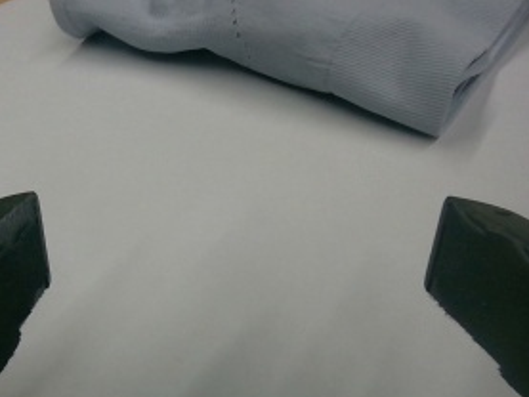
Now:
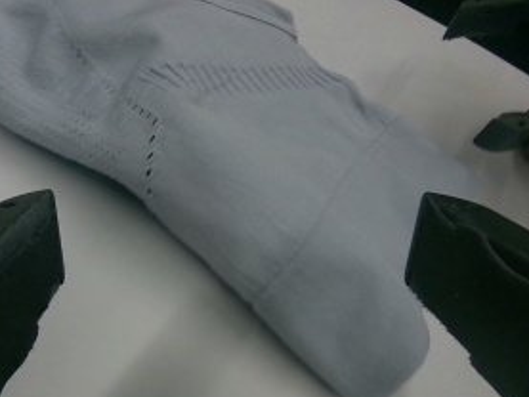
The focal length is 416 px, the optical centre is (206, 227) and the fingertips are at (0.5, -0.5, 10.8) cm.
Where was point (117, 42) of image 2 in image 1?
out of view
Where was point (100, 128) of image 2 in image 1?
[200, 18]
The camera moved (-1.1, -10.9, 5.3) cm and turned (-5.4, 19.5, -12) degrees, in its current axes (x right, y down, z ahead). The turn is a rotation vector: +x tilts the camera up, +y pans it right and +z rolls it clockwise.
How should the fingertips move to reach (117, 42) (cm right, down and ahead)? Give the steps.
Same point in image 1: out of view, so can't triangulate
Depth ~ 16.8 cm
Right of the camera = (x - centre x) * depth / focal length = (117 - 206) * 16.8 / 416 = -3.6 cm
Down from the camera = (y - centre y) * depth / focal length = (42 - 227) * 16.8 / 416 = -7.5 cm
From the fingertips = (right, down, depth) - fingertips = (-3.6, -7.5, 16.8) - (0.5, -0.5, 10.8) = (-4.1, -7.0, 6.0) cm
Between the fingers? no
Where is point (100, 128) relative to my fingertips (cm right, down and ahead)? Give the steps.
Same point in image 1: (200, 18)
Lens distortion: small
Without the rotation = (200, 18) rotated by (5.4, -19.5, 12) degrees = (103, -57)
Shift in y = -57 - 128 = -185 px
Pixels from centre = -57 - 227 = -284 px
Depth = (focal length * move down - pixels from centre * move ahead) / shift = (416 * (-10.9) - (-284) * 5.3) / (-185) = (-4534.4 - (-1505.2)) / (-185) = -3029.2 / (-185) = 16.4 cm
Right of the camera = (x - centre x) * depth / focal length = (100 - 206) * 16.4 / 416 = -4.2 cm
Down from the camera = (y - centre y) * depth / focal length = (128 - 227) * 16.4 / 416 = -3.9 cm
From the fingertips = (right, down, depth) - fingertips = (-4.2, -3.9, 16.4) - (0.5, -0.5, 10.8) = (-4.7, -3.4, 5.6) cm
Between the fingers? no
